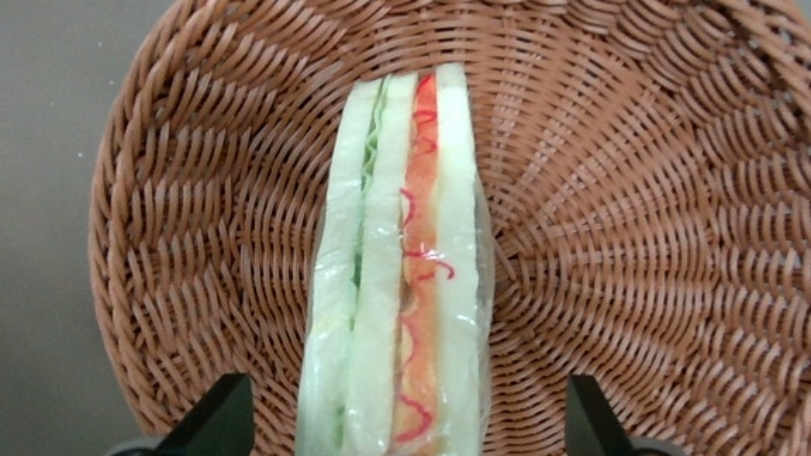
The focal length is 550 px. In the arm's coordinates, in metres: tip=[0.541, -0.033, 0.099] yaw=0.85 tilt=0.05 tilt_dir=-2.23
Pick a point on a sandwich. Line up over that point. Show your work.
Sandwich: pixel (403, 301)
Going straight down, the gripper lands at: (413, 384)
Gap right in the picture ≈ -0.002 m
Gap up in the picture ≈ 0.026 m
Picture right, in the arm's axes = (cos(yaw), sin(yaw)) = (cos(0.85), sin(0.85)) = (0.660, 0.751)
Picture up, in the arm's axes = (-sin(yaw), cos(yaw)) = (-0.751, 0.660)
Move = gap right * picture right + gap up * picture up = -0.002 * (0.660, 0.751) + 0.026 * (-0.751, 0.660) = (-0.021, 0.016) m
New position = tip + move = (0.541, -0.033) + (-0.021, 0.016) = (0.520, -0.017) m
Length of the move = sqrt((-0.021)^2 + 0.016^2) = 0.026 m
Already lined up (within 0.02 m)? 0.026 >= 0.02, so no
